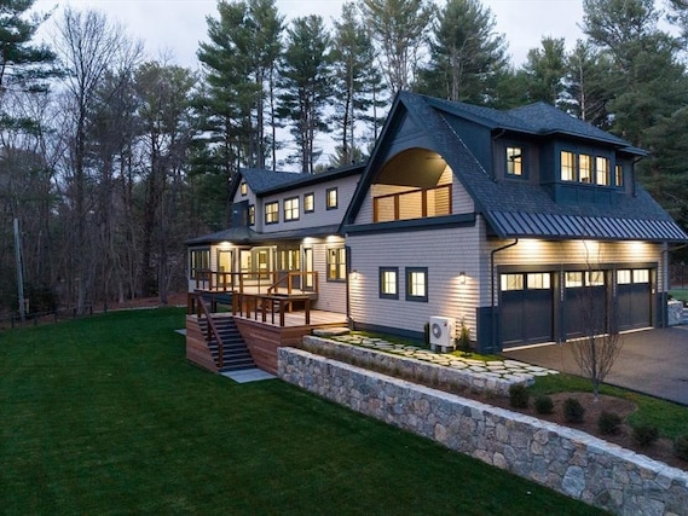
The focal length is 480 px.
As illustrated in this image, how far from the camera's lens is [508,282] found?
1105cm

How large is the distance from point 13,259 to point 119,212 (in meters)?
8.15

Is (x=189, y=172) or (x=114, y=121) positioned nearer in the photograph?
(x=114, y=121)

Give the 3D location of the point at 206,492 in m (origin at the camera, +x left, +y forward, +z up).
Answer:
(1.77, 6.04, -3.00)

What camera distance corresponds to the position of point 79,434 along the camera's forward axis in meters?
8.18

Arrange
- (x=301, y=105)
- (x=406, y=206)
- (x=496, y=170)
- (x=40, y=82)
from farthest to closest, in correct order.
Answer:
(x=301, y=105)
(x=40, y=82)
(x=406, y=206)
(x=496, y=170)

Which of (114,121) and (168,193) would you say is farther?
(168,193)

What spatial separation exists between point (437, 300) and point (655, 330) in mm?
7189

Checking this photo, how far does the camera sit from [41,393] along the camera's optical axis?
10.8 m

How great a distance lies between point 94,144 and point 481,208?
2441cm

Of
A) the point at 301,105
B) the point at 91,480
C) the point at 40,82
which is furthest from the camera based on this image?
the point at 301,105

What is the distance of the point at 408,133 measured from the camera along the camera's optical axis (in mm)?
12851

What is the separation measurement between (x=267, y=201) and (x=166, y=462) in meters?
17.0

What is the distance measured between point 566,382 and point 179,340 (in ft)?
46.0

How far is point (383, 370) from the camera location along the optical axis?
9.82m

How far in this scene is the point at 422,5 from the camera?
1176 inches

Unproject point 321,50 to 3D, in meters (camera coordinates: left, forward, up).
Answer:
(1.65, 33.97, 14.88)

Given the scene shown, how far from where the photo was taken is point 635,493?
5124mm

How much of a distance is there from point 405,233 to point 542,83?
2542 centimetres

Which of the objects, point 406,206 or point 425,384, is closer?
point 425,384

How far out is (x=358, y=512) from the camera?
556 cm

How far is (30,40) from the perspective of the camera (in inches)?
832

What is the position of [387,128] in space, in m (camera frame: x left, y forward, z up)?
(-1.21, 13.31, 3.61)
